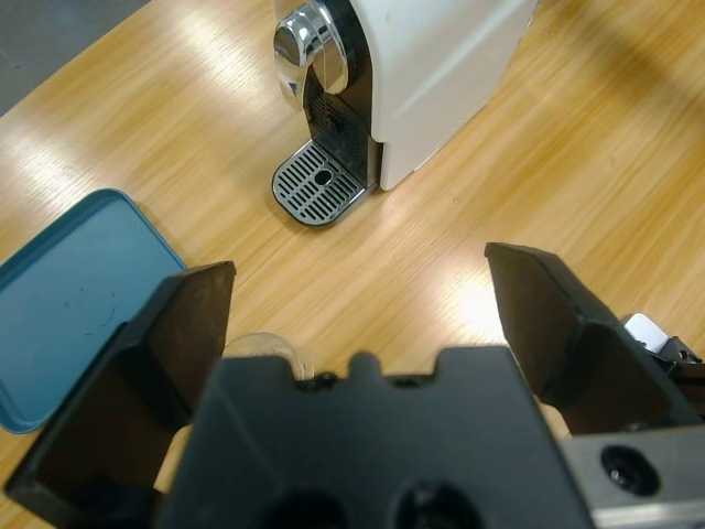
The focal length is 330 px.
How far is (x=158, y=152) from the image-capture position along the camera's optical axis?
1.233ft

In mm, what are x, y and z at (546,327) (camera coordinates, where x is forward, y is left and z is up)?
(86, -49, -11)

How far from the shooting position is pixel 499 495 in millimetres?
39

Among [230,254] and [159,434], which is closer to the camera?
[159,434]

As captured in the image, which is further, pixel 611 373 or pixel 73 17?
pixel 73 17

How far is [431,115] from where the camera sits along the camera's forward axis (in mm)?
286

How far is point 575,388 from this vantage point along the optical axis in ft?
0.265

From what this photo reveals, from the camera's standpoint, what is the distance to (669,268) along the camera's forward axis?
346 mm

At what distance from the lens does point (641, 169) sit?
36.9cm

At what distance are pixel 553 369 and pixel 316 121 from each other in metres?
0.299

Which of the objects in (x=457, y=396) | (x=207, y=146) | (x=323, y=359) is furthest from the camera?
(x=207, y=146)

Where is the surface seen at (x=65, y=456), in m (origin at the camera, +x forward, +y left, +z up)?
(0.056, 0.052, -0.030)

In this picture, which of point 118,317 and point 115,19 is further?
point 115,19

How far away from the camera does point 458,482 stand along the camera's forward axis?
4.1 centimetres

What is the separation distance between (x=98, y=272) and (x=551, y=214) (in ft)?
1.620

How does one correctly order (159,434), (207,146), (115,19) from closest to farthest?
(159,434) < (207,146) < (115,19)

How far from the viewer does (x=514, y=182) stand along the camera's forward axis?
1.201ft

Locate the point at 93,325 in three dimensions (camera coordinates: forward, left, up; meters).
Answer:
(0.337, 0.277, -0.041)

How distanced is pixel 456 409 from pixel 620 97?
1.689 ft

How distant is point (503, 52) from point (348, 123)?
0.169 meters

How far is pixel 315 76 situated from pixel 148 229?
0.815 feet

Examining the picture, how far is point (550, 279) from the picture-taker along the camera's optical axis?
85 millimetres

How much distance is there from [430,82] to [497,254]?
0.186 meters
